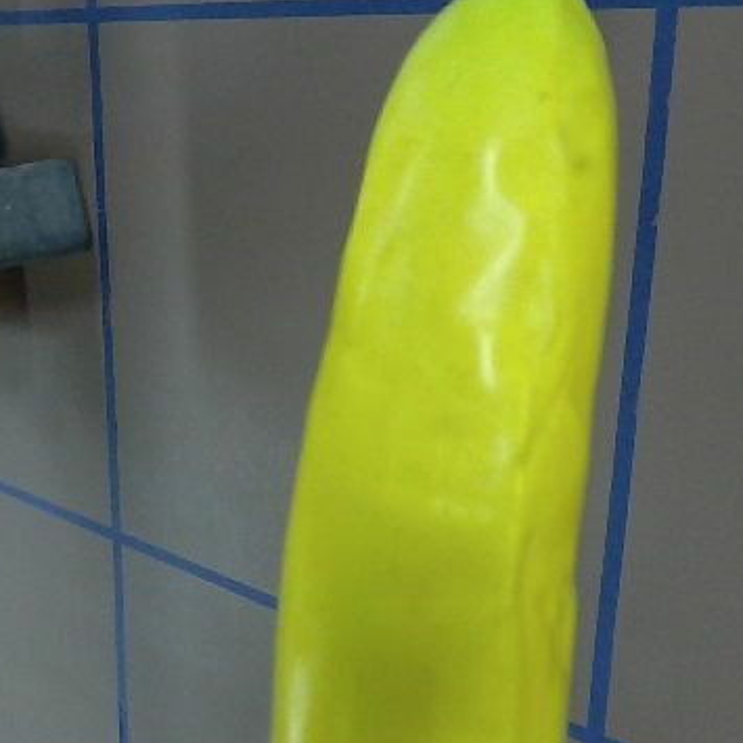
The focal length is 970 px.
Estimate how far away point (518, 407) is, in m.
0.12
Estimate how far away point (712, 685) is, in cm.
49.4
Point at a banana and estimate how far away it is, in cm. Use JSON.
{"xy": [430, 557], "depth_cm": 12.4}
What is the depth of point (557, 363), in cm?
12.6
